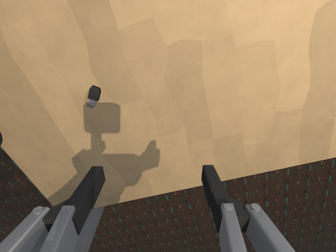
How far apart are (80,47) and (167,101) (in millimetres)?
171

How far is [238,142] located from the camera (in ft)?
1.25

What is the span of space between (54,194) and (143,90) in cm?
36.4

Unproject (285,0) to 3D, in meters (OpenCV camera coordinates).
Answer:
(0.178, -0.188, 0.272)

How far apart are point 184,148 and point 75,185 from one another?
287 millimetres

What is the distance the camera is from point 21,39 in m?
0.30

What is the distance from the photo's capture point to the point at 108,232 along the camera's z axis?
1.94 meters

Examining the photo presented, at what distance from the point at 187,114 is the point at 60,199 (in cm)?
39.8

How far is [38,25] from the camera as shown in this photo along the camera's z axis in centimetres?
28.7

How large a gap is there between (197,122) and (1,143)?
0.42 meters

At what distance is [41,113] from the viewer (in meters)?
0.35

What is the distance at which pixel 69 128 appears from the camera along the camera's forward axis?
368 millimetres

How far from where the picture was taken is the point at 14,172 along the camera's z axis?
155.1 cm

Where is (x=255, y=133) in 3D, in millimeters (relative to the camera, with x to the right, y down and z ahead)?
(188, 17, 373)

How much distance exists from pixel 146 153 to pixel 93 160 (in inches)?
4.85

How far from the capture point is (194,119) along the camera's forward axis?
359 millimetres

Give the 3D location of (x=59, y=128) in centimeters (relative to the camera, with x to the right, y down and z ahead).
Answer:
(-22.1, 0.6, 36.8)

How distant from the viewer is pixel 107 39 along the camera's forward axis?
296 millimetres
